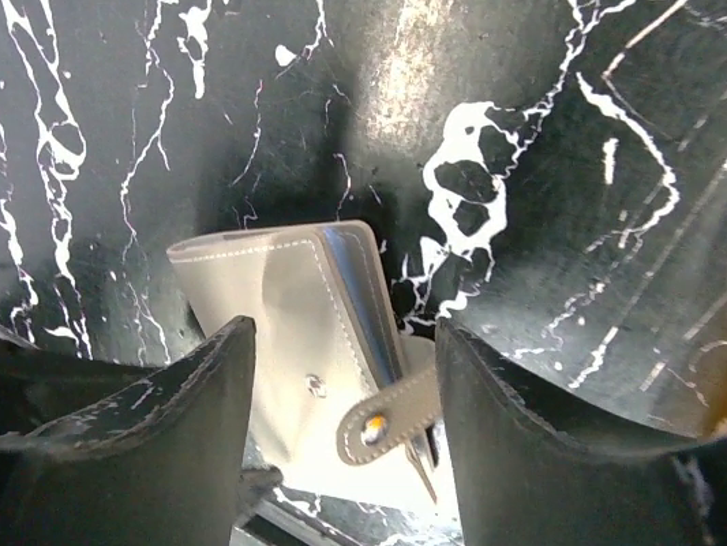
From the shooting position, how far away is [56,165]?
21.1 centimetres

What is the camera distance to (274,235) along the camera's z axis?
0.490 feet

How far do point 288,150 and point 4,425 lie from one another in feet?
0.41

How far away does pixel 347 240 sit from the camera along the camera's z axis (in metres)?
0.15

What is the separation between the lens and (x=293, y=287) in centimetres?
15.3

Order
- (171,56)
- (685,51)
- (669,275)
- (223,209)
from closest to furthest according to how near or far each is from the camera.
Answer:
(685,51) < (669,275) < (171,56) < (223,209)

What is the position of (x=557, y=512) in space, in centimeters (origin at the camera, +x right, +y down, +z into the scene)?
(2.3, 2.9, 6.4)

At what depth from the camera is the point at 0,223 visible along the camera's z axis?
0.812ft

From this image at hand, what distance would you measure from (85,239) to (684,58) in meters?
0.22

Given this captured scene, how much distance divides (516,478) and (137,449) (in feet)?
0.17

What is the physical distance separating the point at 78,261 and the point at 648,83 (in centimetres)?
22.7

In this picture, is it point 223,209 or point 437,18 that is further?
point 223,209

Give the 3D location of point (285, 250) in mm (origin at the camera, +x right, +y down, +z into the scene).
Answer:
(-22, -6, 148)

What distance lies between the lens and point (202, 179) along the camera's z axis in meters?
0.18

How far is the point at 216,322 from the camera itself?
18.5 centimetres

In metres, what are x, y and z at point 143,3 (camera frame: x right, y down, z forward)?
(-0.068, -0.083, 0.160)

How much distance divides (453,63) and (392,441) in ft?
0.34

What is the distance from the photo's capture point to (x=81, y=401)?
17.8 cm

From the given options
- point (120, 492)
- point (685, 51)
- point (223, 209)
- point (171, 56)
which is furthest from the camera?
point (223, 209)

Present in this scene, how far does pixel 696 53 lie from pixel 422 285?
0.296ft

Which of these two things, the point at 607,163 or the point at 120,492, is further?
the point at 607,163

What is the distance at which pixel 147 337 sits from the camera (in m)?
0.24

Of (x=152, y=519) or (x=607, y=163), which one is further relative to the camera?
(x=607, y=163)
